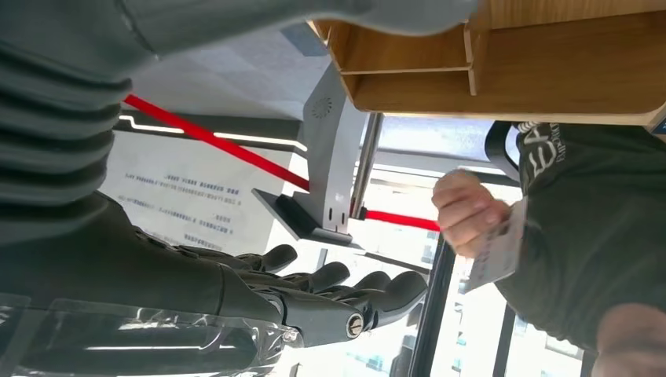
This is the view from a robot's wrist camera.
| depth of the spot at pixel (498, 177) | 136 in |
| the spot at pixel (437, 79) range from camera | 10 in |
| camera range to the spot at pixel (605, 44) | 8 in |
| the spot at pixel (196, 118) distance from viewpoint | 164 in |
